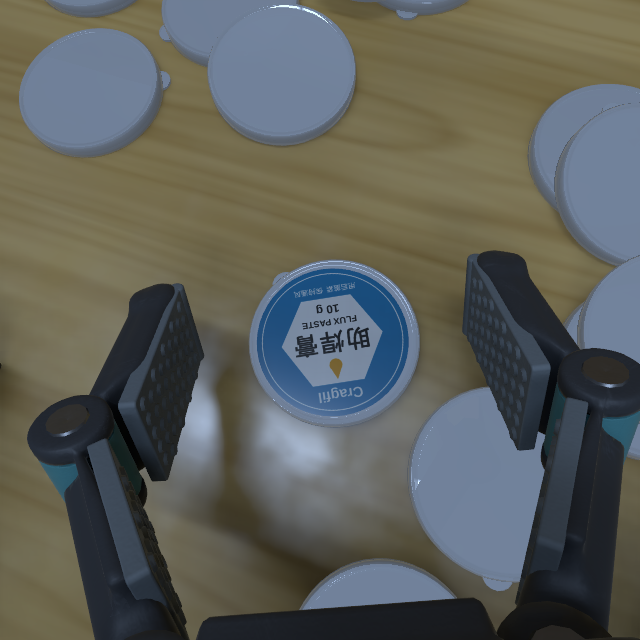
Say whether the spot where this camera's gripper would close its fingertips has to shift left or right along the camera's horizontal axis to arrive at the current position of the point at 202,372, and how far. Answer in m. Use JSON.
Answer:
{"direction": "left", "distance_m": 0.040}

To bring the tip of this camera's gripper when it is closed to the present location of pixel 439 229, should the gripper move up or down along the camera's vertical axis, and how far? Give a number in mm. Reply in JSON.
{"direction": "up", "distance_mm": 32}

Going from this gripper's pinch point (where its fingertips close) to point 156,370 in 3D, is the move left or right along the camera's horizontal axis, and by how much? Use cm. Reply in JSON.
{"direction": "left", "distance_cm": 3.7}

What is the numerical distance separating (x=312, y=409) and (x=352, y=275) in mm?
45

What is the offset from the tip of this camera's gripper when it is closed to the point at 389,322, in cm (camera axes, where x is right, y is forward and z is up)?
(1.9, 3.1, 0.1)

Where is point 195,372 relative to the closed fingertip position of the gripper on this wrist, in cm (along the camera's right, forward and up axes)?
(-3.5, 0.4, -1.2)

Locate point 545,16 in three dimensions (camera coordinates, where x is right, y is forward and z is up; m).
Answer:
(0.085, 0.202, 0.115)

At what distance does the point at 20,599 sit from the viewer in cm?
15.8

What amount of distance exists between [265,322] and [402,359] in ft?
0.146

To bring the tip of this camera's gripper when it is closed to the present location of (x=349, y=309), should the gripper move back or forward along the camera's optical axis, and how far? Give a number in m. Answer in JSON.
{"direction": "forward", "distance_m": 0.033}

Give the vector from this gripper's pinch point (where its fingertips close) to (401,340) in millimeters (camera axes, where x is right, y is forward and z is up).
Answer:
(23, 29, -5)

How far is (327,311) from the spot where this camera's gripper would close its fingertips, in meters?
0.034

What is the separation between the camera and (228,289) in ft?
0.592

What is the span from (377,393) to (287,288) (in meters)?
0.044

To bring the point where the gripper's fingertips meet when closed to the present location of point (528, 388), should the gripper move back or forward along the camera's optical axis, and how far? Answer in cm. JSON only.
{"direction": "back", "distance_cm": 3.4}

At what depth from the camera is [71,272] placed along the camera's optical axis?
0.611 ft

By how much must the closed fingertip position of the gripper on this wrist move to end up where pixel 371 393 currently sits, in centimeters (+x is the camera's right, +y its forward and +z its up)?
(1.3, 2.5, -2.1)

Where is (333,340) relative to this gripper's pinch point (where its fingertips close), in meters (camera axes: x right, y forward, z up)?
(0.002, 0.031, -0.005)

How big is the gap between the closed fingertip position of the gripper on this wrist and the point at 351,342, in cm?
3.2

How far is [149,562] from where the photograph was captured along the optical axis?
3.03 inches
